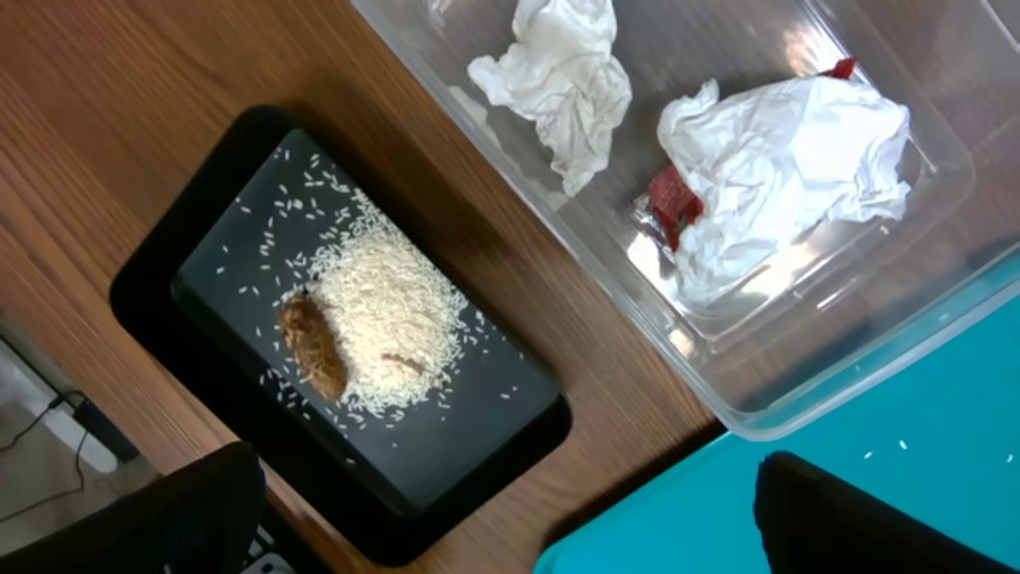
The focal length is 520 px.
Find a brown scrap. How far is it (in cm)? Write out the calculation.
Pixel: (314, 346)
Edge pixels: (290, 301), (339, 397)
Apparent span = sqrt((339 - 290)**2 + (397 - 301)**2) = 108 px
Real span ~ 7.3 cm
Depth = focal length * real span / apparent span = 520 * 7.3 / 108 = 35.1 cm
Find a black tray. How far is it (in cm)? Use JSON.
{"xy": [478, 429], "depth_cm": 36.3}
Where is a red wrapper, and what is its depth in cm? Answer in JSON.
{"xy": [673, 200], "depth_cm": 27.5}
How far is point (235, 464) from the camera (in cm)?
8.6
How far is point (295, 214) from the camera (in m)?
0.342
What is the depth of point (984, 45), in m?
0.275
